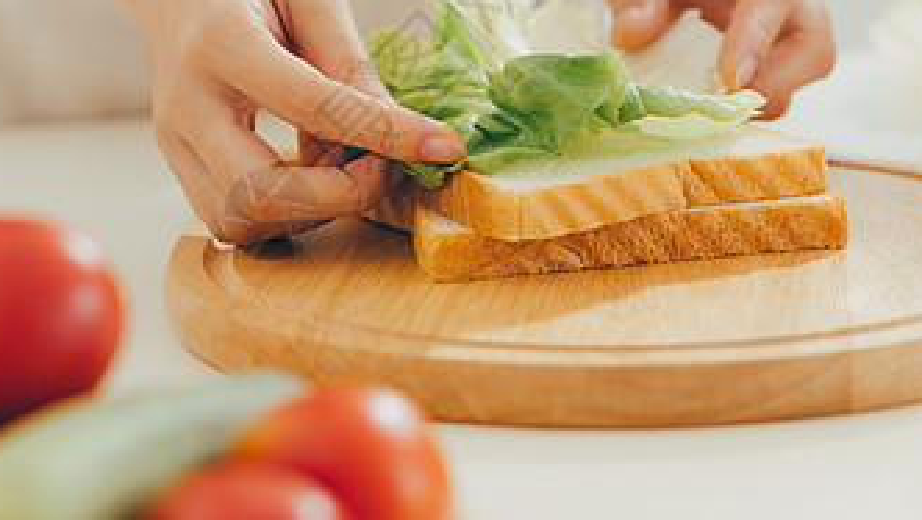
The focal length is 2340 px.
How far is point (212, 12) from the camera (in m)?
0.653
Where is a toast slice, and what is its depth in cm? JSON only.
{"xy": [631, 237], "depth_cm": 66.2}
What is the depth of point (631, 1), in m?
0.804
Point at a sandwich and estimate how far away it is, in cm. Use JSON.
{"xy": [590, 148], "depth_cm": 68.7}
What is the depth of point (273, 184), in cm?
65.2
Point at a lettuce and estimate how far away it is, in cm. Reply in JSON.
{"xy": [529, 82], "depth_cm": 66.2}
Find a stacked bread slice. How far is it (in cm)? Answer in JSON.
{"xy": [629, 204], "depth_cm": 65.9}
